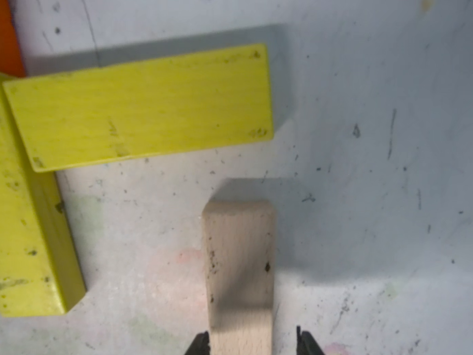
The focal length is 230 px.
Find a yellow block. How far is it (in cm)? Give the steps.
Position in the image: (191, 102)
Edges: (18, 126), (270, 90)
Size in pixels = √((270 − 18)² + (126 − 90)²) = 255 px
Real size ≈ 9.0 cm
Distance from the camera = focal length × real size ÷ size in pixels = 230 × 9.0 ÷ 255 = 8.1 cm
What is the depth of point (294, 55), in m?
0.09
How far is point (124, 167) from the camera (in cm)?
9.9
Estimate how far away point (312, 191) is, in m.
0.10
